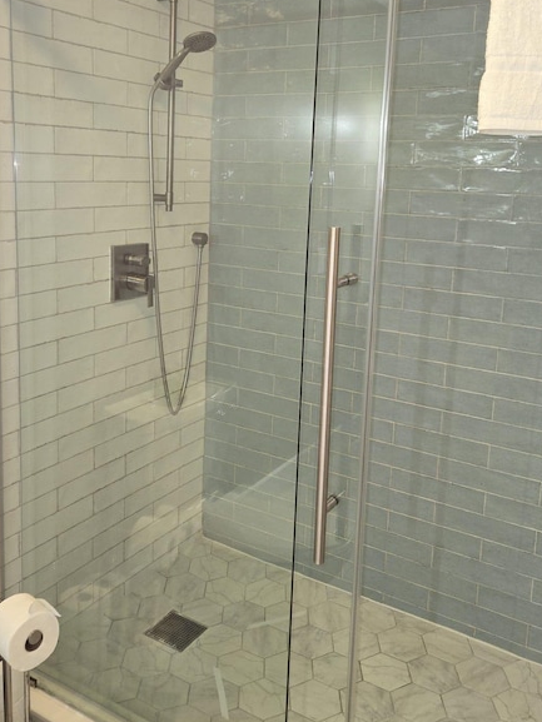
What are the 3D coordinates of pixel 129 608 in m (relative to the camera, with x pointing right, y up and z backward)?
(-0.40, -0.68, -1.97)

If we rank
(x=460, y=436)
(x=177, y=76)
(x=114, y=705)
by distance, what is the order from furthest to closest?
(x=460, y=436) > (x=114, y=705) > (x=177, y=76)

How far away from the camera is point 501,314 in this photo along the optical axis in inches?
88.4

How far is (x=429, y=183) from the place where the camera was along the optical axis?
88.4 inches

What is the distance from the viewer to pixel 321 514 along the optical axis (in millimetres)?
1657

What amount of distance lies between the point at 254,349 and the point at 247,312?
10cm

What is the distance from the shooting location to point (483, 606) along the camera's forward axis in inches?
96.9

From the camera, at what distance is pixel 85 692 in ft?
6.72

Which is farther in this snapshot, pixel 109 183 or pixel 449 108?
pixel 449 108

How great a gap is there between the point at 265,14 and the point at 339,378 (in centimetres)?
87

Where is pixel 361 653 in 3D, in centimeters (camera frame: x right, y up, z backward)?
(29, -96, -240)

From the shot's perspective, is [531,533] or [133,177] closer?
[133,177]

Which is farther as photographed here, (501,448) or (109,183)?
(501,448)

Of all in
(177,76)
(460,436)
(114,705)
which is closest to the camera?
(177,76)

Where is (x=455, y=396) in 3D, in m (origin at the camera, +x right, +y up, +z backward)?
(0.62, -0.11, -2.38)

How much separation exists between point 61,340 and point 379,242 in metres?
0.97

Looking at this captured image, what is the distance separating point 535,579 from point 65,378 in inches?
64.3

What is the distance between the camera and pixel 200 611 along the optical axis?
1.84 m

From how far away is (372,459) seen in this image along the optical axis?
2.56 m

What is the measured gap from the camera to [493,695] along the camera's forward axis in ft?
7.48

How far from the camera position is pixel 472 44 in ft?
6.81

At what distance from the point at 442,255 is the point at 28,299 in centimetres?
133

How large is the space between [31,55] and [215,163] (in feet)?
2.17
